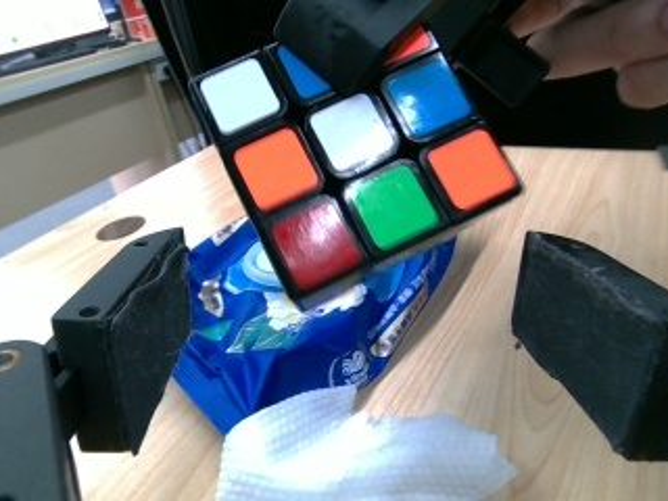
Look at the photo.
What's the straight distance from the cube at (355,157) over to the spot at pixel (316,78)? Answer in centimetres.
2.0 centimeters.
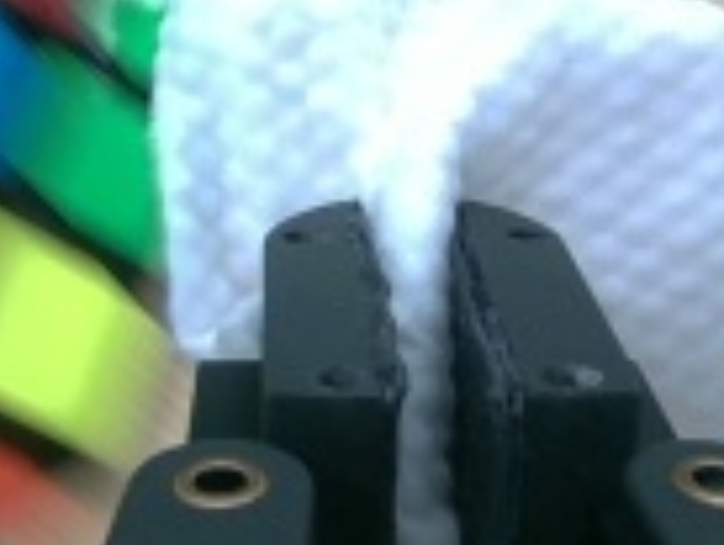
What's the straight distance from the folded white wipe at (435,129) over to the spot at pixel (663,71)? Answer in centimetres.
2.4 centimeters.
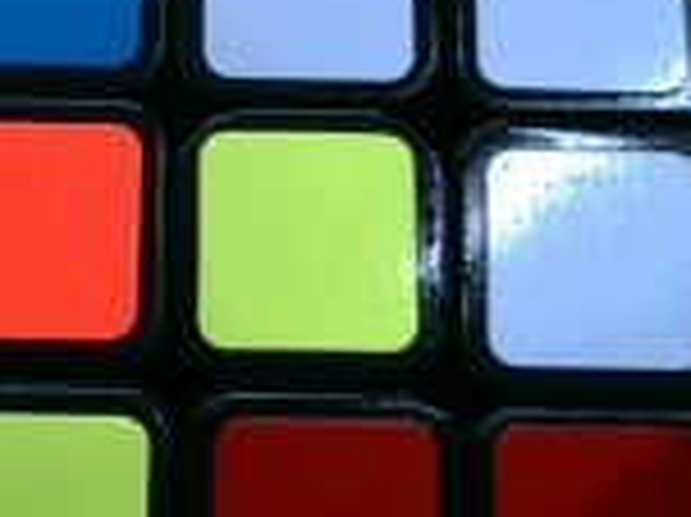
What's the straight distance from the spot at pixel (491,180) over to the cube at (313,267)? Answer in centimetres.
1.6 centimeters.
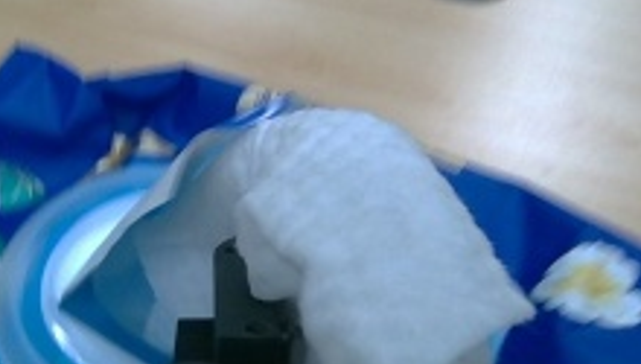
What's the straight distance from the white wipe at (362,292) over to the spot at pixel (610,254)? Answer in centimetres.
9.3 centimeters.
